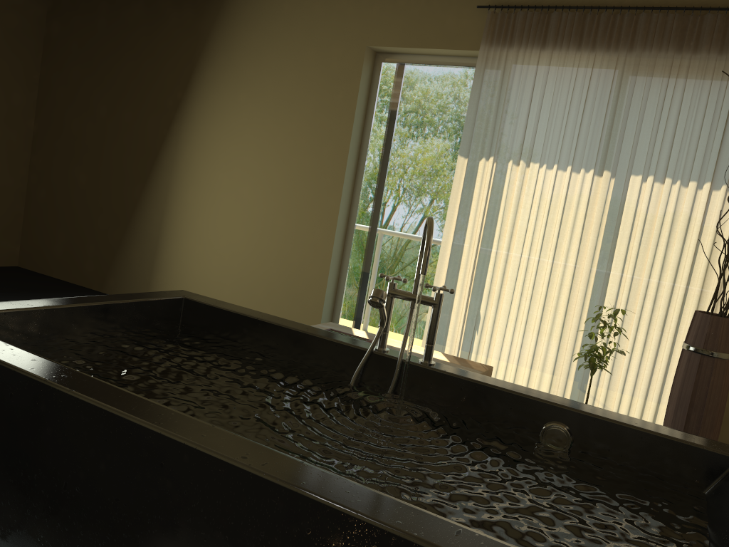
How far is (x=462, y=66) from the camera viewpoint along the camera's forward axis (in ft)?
14.3

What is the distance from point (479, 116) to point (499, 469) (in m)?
3.00

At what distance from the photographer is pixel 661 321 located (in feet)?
11.9

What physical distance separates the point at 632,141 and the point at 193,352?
2.86 m

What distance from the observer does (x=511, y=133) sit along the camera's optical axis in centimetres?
402

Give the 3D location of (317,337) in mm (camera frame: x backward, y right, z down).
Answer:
(-2134, -158, 250)

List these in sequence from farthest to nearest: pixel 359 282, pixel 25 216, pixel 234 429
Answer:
pixel 25 216 > pixel 359 282 > pixel 234 429

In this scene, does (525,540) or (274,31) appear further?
(274,31)

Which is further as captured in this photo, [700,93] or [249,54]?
[249,54]

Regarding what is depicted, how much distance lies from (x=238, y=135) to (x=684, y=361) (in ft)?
11.8

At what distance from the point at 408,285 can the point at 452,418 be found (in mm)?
2739

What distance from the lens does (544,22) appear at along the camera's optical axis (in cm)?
391

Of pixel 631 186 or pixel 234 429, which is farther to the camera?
pixel 631 186

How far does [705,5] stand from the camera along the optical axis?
3.54 meters

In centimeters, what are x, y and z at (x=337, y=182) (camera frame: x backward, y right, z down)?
(-464, -20, -60)

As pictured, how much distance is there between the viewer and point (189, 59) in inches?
208

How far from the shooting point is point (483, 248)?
13.5 ft

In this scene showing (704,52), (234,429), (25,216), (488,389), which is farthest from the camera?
(25,216)

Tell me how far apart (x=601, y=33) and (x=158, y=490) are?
362 cm

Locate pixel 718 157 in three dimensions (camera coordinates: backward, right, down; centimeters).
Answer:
(-348, 195, -58)

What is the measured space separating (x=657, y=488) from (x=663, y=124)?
2640mm

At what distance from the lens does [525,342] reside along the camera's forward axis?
3.97 m

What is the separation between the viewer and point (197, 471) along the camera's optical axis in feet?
3.63
